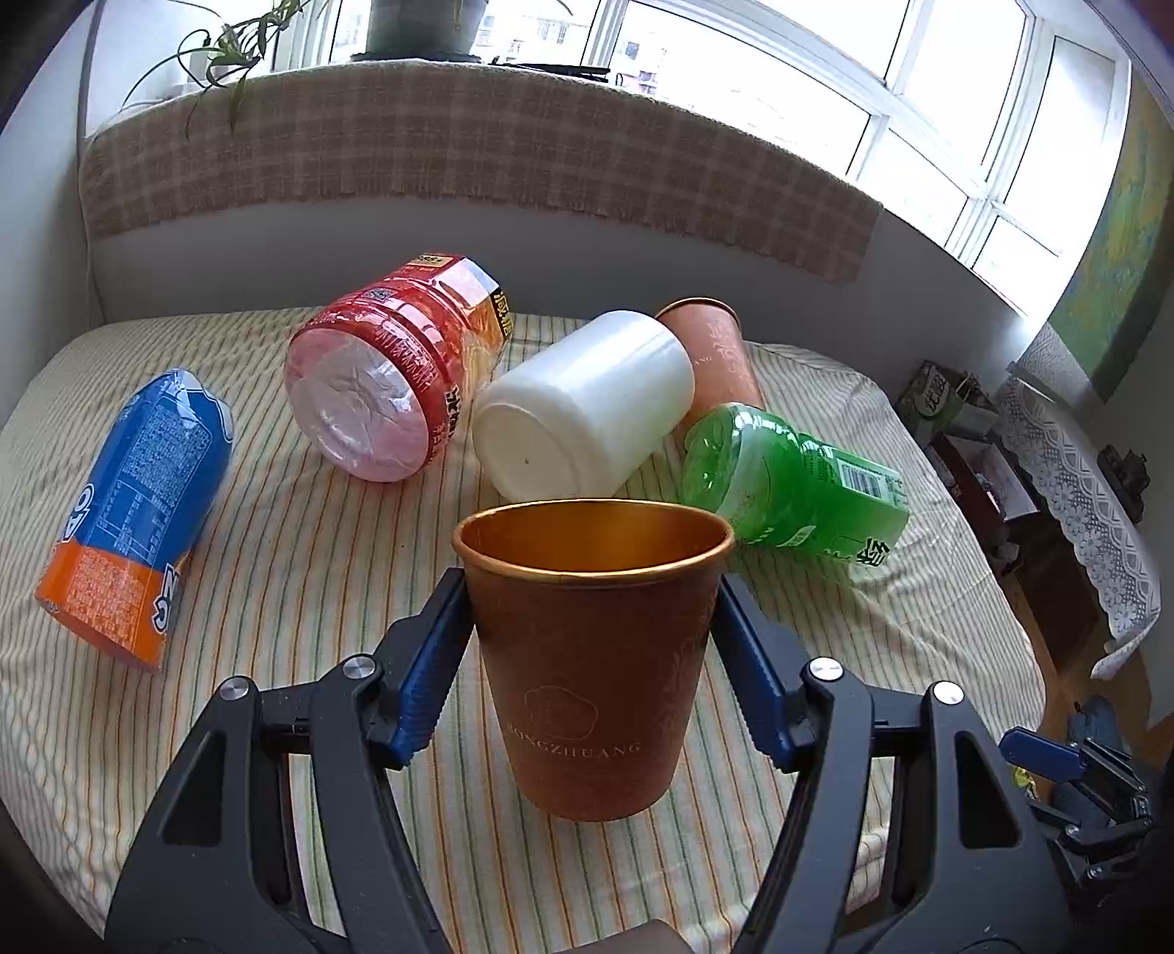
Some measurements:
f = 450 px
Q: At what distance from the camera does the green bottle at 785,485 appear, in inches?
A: 7.3
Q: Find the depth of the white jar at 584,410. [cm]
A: 16.5
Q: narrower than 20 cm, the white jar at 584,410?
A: yes
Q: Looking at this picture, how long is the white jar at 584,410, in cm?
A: 11.3
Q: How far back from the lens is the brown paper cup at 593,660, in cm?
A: 8.3
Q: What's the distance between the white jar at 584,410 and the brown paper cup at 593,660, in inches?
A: 4.0
